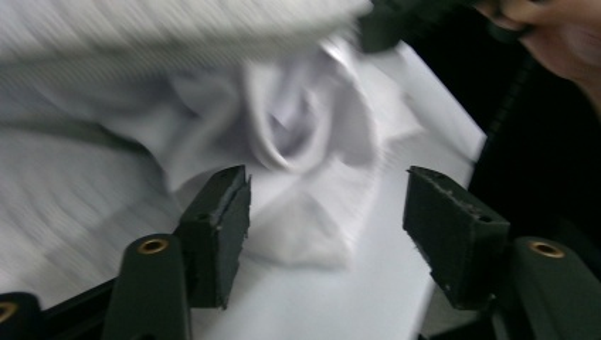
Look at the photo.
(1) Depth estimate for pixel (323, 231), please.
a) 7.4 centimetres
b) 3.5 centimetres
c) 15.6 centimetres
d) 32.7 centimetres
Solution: c)
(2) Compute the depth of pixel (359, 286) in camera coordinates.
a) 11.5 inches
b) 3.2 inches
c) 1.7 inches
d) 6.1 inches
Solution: d)
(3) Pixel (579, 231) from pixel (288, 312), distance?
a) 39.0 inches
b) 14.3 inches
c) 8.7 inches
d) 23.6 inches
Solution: b)
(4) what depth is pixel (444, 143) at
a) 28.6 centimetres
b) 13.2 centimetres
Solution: a)
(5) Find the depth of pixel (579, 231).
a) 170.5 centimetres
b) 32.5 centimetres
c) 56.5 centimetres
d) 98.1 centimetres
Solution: b)
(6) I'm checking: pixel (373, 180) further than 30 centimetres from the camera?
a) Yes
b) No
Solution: b)
